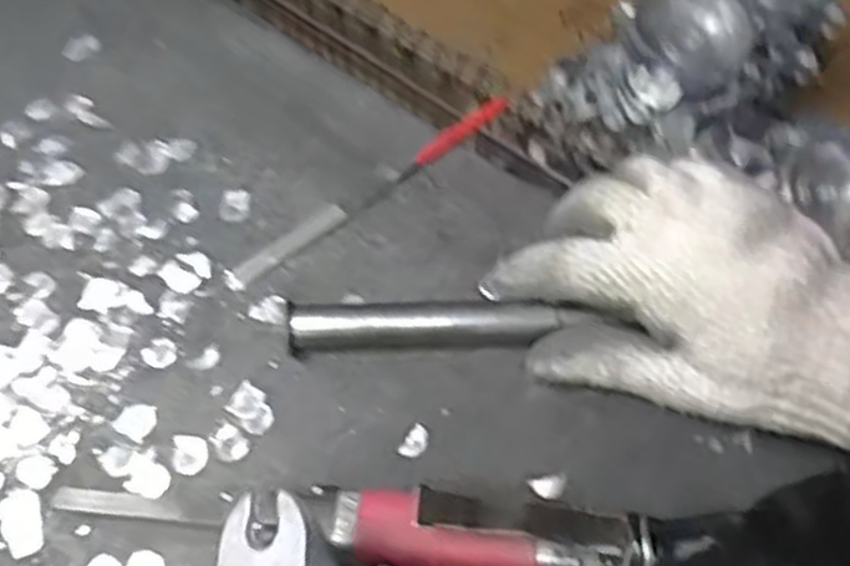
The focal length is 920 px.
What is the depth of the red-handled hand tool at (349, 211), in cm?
47.4
